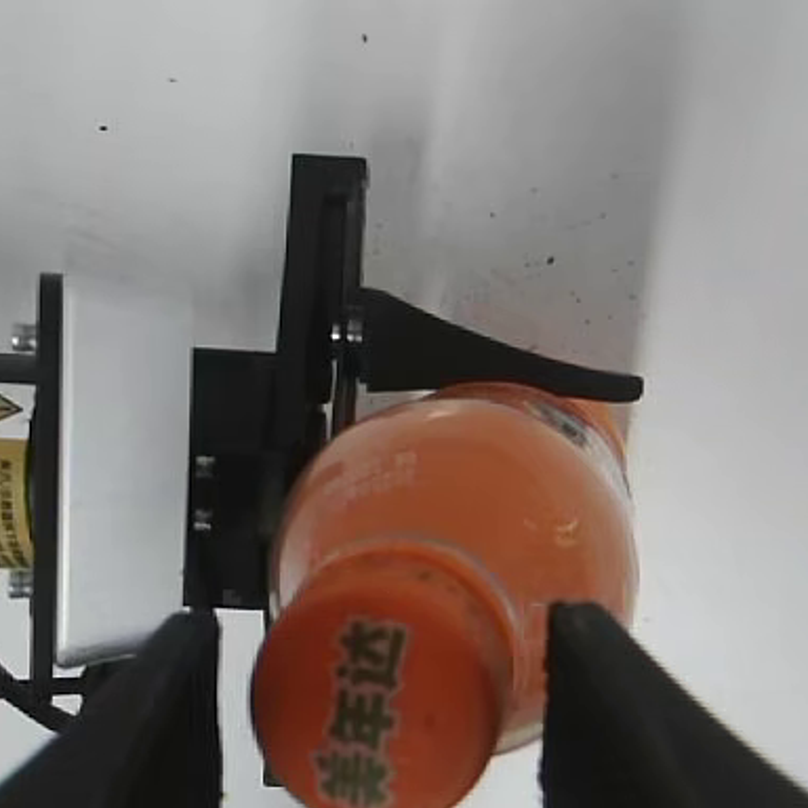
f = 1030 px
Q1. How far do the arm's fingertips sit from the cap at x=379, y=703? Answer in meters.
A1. 0.013 meters.

